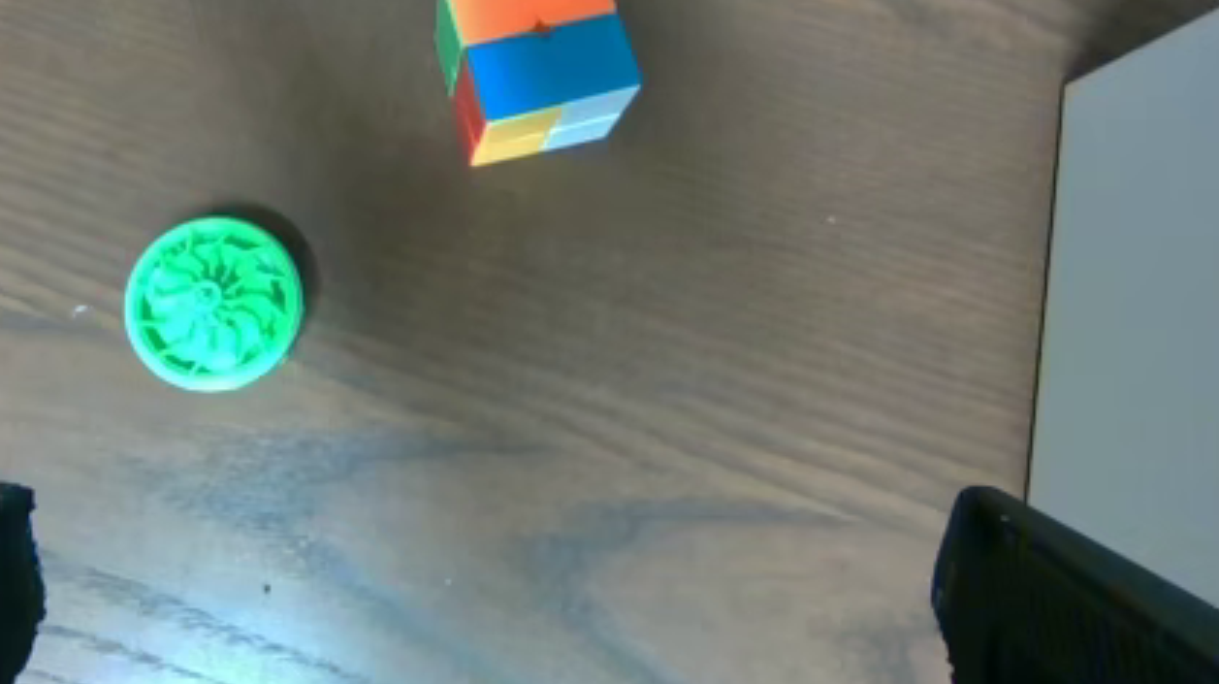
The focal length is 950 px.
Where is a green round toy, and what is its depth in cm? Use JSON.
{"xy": [213, 286], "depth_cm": 27.9}
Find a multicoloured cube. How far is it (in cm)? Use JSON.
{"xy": [542, 80], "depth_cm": 27.7}
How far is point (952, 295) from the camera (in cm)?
32.8
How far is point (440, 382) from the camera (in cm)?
30.3
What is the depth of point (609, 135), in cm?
32.8
